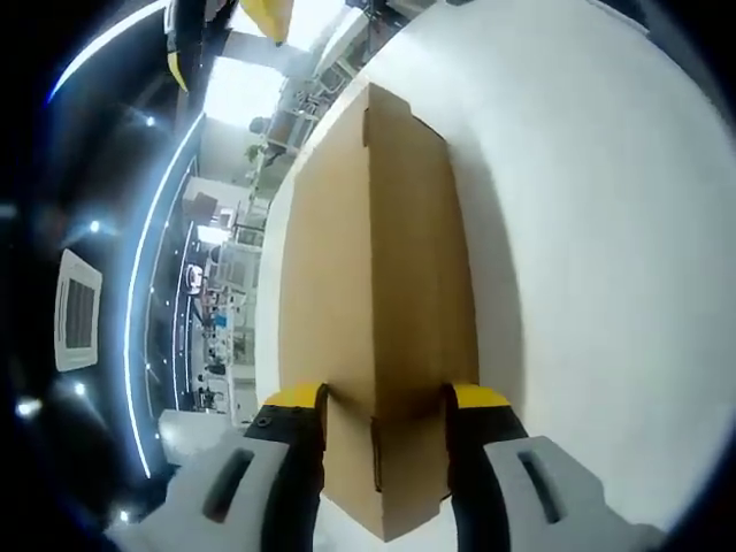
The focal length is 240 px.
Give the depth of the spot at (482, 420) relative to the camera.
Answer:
about 2.8 inches
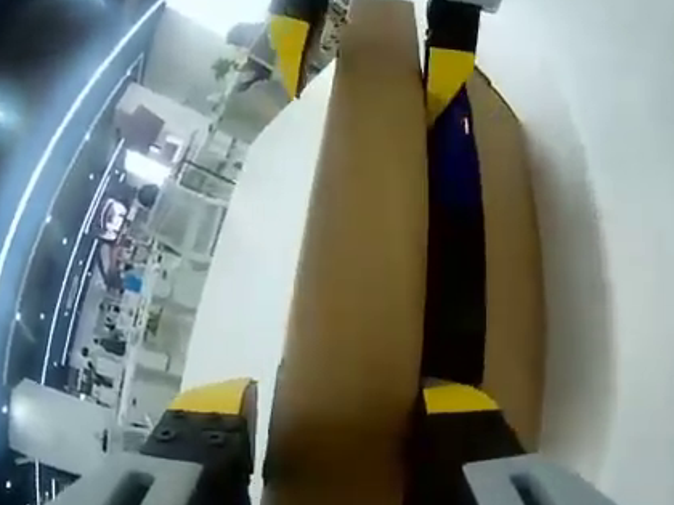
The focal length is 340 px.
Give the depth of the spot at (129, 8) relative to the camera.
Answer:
about 119.8 inches
